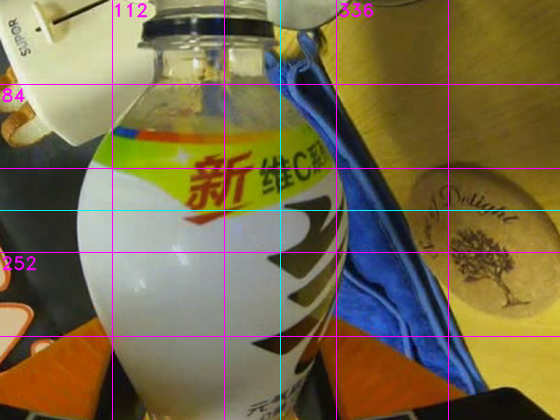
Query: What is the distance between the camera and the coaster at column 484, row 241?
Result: 194 mm
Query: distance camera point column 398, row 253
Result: 247 mm
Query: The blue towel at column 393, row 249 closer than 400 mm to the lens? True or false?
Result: True
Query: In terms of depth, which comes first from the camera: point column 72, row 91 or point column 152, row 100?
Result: Point column 152, row 100
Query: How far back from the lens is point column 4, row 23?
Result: 262 mm
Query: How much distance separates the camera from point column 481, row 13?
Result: 122 mm
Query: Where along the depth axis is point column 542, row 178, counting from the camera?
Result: 145 mm
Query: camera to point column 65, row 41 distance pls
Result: 286 mm
